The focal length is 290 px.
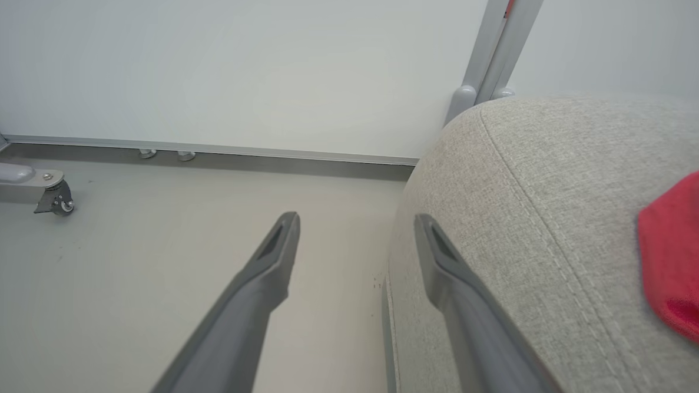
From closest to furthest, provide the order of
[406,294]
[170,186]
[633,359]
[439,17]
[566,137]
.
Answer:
[633,359], [566,137], [406,294], [439,17], [170,186]

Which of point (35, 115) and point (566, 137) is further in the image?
point (35, 115)

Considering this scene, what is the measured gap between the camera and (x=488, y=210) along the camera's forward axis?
0.18 metres

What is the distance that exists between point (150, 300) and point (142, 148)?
0.34 metres

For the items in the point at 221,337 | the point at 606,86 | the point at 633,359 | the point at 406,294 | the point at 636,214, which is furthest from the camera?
the point at 606,86

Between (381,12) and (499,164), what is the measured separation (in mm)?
349

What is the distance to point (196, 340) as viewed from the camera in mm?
62

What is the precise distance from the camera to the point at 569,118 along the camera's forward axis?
0.655 feet

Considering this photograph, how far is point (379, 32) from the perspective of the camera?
44.7 cm

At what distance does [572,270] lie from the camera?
5.17 inches

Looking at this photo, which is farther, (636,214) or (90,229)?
(90,229)

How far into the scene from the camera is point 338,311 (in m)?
0.44

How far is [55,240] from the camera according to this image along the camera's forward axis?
498 mm

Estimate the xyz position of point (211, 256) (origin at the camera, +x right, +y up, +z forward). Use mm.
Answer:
(-239, -105, 498)

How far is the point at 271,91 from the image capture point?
1.687 feet

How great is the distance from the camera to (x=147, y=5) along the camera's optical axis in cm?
41.9

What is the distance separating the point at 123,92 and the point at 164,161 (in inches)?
7.46

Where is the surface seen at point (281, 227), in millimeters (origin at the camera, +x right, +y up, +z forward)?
(-23, -11, 100)

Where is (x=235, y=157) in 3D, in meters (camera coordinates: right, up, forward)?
(-0.275, 0.094, 0.697)

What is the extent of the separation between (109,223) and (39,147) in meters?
0.39

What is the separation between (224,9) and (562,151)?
1.561ft

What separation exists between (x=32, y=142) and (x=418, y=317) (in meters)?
0.86

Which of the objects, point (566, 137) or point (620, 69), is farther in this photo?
point (620, 69)
